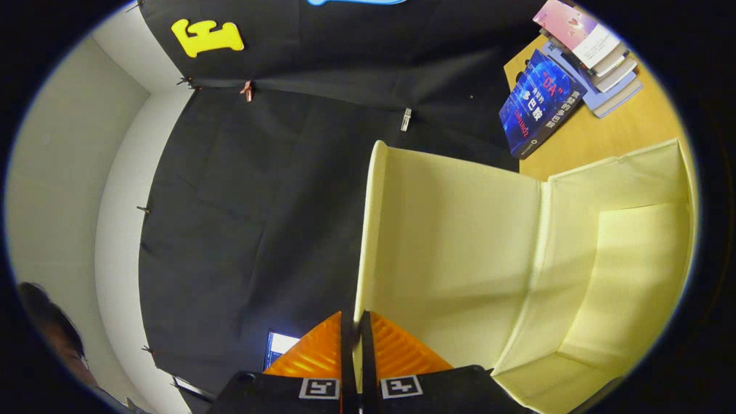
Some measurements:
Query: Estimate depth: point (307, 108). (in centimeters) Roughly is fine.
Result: About 92 cm
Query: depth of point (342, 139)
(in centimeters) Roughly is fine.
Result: About 92 cm
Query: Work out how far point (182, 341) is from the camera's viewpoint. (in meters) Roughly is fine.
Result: About 0.72 m
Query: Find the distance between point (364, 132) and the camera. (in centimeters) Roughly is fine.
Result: About 93 cm
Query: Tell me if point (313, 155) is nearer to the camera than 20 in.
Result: Nope
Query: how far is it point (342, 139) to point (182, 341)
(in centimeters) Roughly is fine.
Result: About 136 cm
